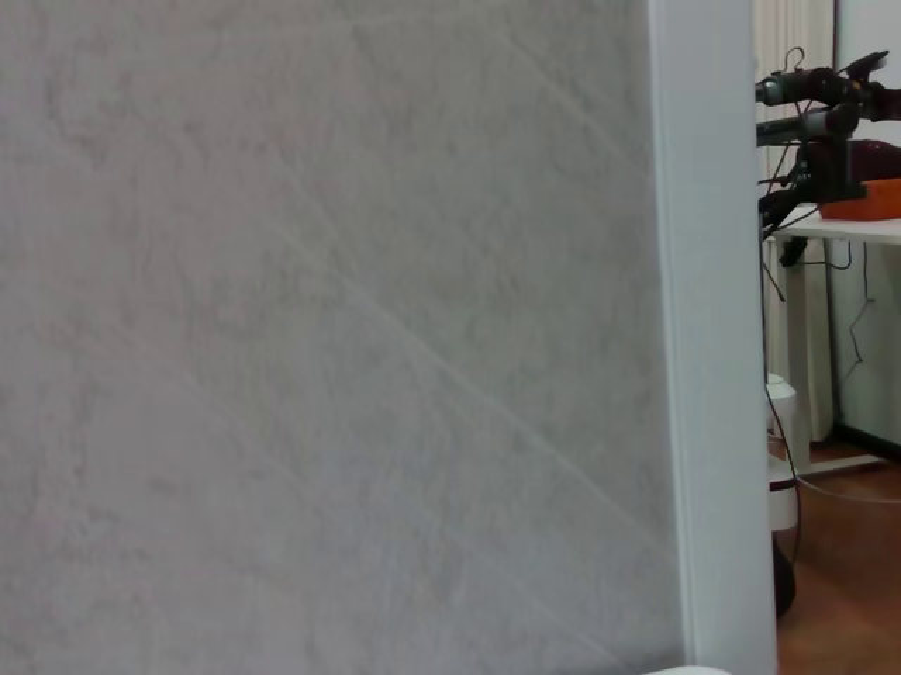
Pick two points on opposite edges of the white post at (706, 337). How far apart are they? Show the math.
Actual span ≈ 5.5 cm
Endpoints: (664, 339), (760, 335)
Apparent span = √((760 − 664)² + (339 − 335)²) = 96 px
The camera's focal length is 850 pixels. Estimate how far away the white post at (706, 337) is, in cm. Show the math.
Distance = focal length × actual span / apparent span = 850 × 5.5 / 96 = 48.7 cm
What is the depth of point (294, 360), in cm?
47.1
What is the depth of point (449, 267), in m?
0.480
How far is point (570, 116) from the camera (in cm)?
48.2
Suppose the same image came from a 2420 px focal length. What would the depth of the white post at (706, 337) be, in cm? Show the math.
Distance = focal length × actual span / apparent span = 2420 × 5.5 / 96 = 138.6 cm
